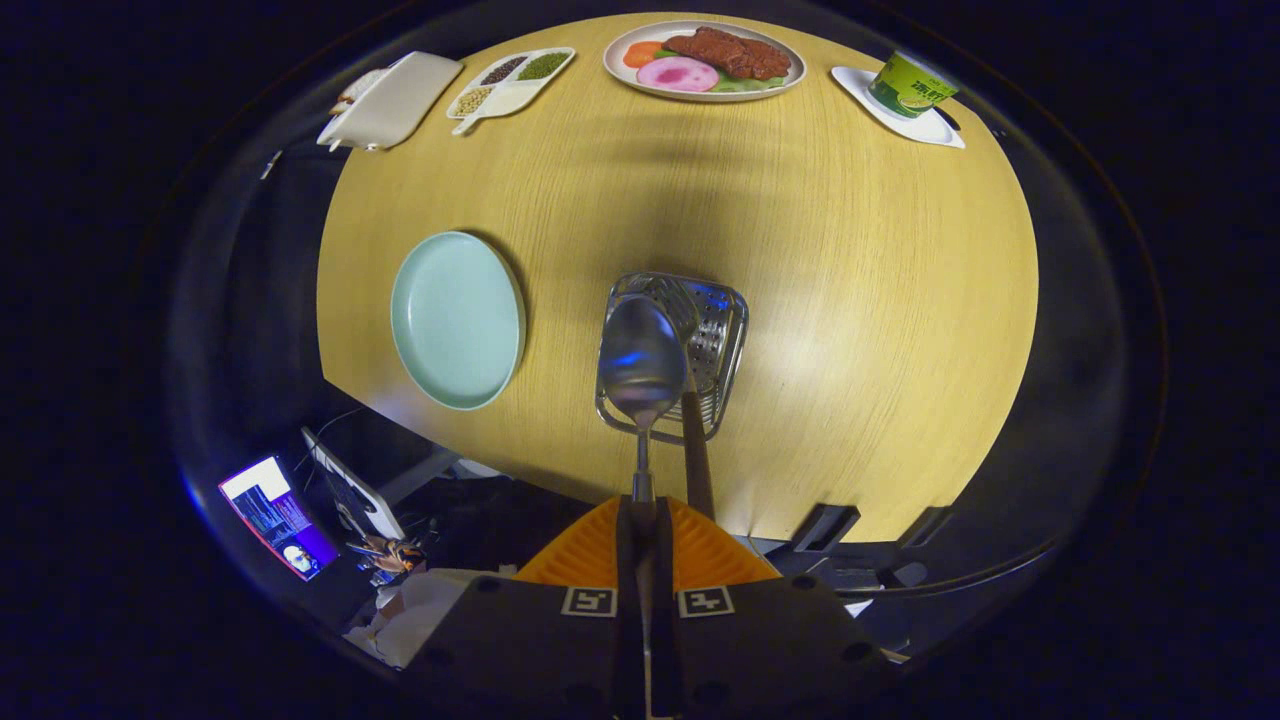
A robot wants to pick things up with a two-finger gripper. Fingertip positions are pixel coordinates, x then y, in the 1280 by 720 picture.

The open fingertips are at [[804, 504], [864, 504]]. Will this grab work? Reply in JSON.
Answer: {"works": false, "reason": "slips"}

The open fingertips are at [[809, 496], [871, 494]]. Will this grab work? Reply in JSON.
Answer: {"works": false, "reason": "misses"}

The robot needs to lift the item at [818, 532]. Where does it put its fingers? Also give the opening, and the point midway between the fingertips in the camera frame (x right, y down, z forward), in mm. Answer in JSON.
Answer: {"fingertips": [[795, 528], [851, 532]], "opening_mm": 76, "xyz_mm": [199, 204, 290]}

